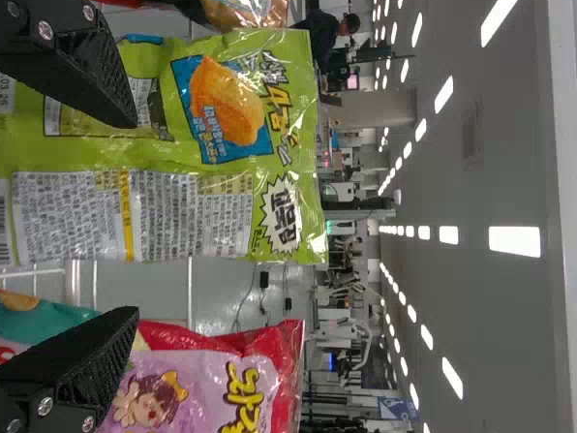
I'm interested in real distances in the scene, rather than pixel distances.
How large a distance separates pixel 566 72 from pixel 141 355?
1.016 ft

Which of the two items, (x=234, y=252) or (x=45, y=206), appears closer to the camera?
(x=45, y=206)

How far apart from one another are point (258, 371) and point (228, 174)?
0.124 m

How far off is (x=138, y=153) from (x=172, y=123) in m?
0.030

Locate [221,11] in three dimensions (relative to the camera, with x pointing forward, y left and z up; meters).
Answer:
(0.251, 0.045, 0.137)

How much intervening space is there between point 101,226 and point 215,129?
0.085m

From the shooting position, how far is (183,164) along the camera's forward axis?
21.7cm

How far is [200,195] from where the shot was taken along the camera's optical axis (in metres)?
0.224

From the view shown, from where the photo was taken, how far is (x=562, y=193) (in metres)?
0.235

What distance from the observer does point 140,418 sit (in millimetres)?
190

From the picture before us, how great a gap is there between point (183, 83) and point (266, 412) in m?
0.203

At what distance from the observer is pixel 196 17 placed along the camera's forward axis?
0.260 metres

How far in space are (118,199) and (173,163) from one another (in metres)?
0.036

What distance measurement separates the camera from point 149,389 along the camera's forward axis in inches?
7.92

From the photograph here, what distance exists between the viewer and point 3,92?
7.17 inches

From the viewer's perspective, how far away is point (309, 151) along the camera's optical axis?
0.842 ft

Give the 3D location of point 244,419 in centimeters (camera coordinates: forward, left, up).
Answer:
(21.3, 2.5, -11.5)

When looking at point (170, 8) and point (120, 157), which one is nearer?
point (120, 157)

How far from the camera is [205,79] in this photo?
228 mm

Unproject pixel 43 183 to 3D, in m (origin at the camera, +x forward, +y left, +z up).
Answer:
(0.188, 0.123, 0.016)
